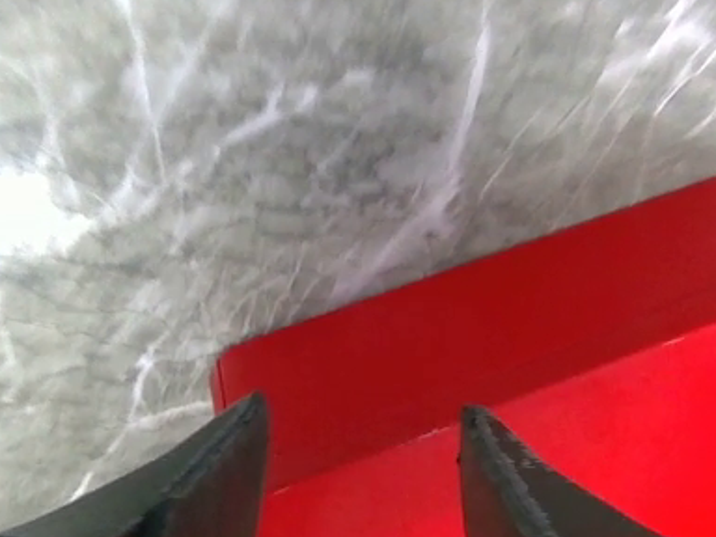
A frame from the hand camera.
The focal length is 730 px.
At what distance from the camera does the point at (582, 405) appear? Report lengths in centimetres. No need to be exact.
About 17 cm
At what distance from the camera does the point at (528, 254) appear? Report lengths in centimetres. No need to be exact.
About 22 cm
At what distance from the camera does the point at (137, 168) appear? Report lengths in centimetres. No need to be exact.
About 19 cm
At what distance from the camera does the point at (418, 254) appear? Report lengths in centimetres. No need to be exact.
About 22 cm
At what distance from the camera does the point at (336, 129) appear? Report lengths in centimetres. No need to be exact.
About 20 cm
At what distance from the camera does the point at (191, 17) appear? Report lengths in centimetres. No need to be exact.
About 18 cm
